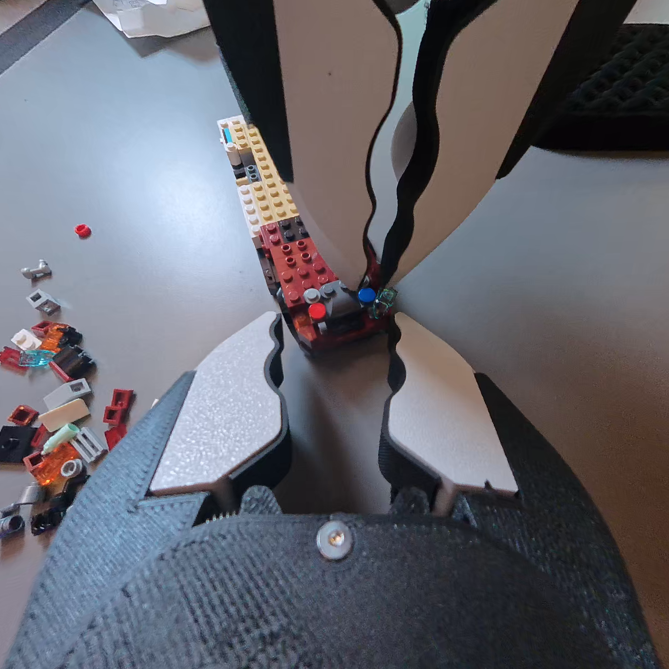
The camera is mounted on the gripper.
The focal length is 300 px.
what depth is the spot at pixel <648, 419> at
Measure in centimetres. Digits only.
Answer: 14.0
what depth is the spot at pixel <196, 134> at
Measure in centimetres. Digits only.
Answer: 23.1
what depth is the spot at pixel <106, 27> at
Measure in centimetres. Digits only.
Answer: 29.7
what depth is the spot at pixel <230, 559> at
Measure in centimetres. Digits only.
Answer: 4.7
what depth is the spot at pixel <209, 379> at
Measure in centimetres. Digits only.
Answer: 8.9
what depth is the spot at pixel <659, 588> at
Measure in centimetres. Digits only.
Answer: 11.5
